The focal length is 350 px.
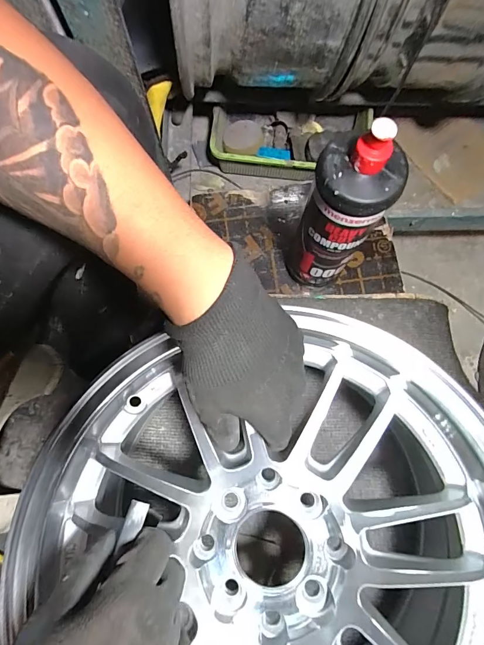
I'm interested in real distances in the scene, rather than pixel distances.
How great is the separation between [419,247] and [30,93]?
740 millimetres

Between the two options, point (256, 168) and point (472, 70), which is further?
point (256, 168)

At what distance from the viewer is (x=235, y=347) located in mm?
199

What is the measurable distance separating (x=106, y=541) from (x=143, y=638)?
2.91 inches

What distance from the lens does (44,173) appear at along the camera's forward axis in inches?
6.84

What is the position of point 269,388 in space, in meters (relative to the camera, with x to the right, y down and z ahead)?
(0.017, 0.042, 0.223)

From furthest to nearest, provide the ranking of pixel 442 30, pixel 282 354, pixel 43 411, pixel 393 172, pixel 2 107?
pixel 43 411 → pixel 442 30 → pixel 393 172 → pixel 282 354 → pixel 2 107

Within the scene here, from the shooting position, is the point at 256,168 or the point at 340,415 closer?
the point at 340,415

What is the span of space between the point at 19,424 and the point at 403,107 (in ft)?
3.12

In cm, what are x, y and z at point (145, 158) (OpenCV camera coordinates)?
(-5.4, -9.1, 19.5)

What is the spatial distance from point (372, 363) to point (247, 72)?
18.28 inches

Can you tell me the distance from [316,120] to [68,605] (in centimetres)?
86.4

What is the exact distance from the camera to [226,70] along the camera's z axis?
53.7 centimetres

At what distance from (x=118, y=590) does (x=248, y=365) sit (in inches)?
5.63

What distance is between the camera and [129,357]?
11.97 inches

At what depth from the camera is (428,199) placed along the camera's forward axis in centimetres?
75.3

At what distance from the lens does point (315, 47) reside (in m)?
0.46

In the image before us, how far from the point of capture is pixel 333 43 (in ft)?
1.49

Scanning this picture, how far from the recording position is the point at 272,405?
0.23 m

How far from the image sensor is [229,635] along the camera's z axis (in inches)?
10.89

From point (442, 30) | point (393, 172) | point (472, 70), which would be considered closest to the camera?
point (393, 172)

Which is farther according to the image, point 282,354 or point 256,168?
point 256,168
